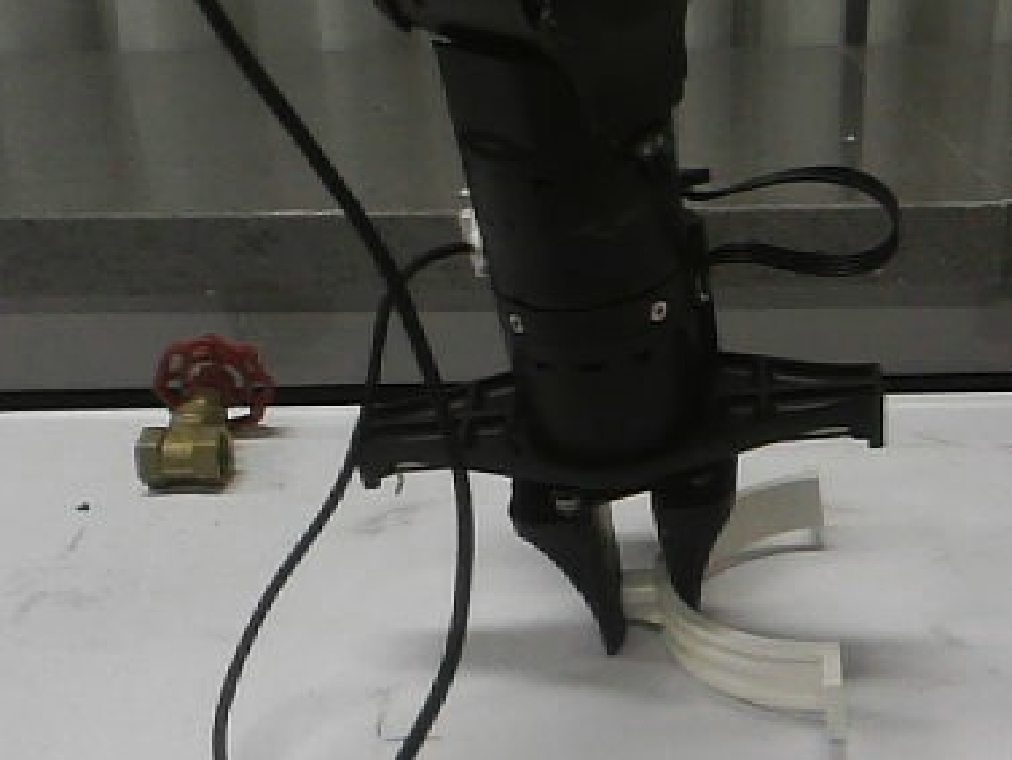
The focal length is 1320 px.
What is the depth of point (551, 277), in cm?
34.3
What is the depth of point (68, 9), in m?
1.235
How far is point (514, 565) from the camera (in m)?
0.507
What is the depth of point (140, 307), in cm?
64.4
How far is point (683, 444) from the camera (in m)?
0.384
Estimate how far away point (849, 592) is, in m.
0.482
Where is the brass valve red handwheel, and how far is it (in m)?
(218, 385), 0.599 m
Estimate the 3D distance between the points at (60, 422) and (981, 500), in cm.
44.0
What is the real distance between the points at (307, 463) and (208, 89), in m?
0.787
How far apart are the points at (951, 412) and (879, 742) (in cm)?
27.7
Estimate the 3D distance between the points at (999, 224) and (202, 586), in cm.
38.7
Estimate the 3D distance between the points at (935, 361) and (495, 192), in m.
0.372
